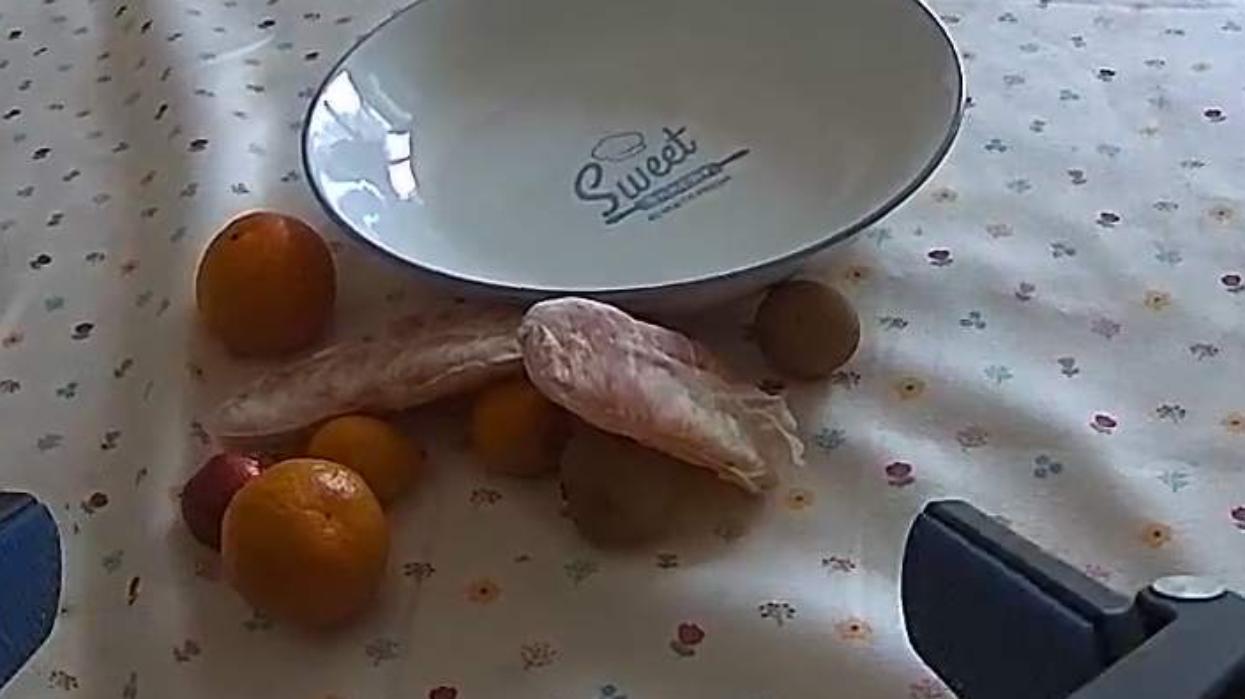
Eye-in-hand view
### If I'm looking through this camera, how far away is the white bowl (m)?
0.452 meters.

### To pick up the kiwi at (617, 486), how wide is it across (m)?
0.029 meters.

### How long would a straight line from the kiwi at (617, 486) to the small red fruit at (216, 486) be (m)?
0.100 meters.

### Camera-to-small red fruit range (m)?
0.322 meters.

